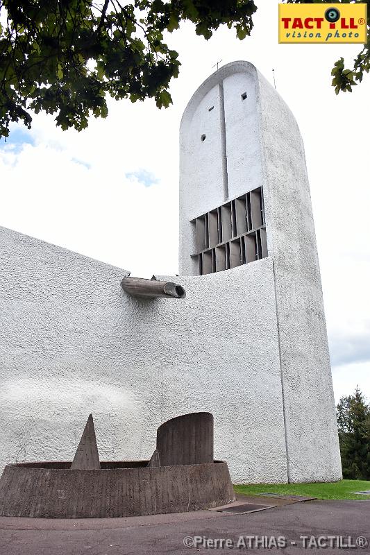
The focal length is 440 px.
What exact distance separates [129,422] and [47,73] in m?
7.12

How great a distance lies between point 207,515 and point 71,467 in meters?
2.20

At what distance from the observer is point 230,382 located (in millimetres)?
10633

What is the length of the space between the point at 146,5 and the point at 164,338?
754 centimetres

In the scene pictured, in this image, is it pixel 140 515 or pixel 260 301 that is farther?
pixel 260 301

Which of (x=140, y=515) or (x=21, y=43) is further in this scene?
(x=140, y=515)

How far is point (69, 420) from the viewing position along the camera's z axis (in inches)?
318

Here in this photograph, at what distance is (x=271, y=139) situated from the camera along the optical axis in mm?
14500

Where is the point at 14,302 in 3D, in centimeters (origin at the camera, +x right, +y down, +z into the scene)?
(-317, 47, 822)

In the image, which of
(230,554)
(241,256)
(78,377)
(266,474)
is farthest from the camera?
(241,256)

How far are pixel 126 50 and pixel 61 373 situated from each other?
644cm

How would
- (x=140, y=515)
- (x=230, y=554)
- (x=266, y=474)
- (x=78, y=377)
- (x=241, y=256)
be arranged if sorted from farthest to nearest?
(x=241, y=256) > (x=266, y=474) > (x=78, y=377) > (x=140, y=515) > (x=230, y=554)

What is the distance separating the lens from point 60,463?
22.0ft

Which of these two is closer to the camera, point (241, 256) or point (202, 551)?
point (202, 551)

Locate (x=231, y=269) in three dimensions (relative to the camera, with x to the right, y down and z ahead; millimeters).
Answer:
(1253, -215, 11930)

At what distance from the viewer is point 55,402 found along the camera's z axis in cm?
802

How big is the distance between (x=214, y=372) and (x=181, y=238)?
703cm

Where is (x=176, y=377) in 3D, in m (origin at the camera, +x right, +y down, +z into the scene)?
(-0.19, 2.25, 9.93)

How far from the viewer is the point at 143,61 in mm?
3498

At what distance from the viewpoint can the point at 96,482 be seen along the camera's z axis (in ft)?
16.1

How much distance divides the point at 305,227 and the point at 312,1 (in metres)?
11.3

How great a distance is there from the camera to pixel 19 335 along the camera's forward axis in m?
8.09

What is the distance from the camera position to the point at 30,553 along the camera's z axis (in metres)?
3.36
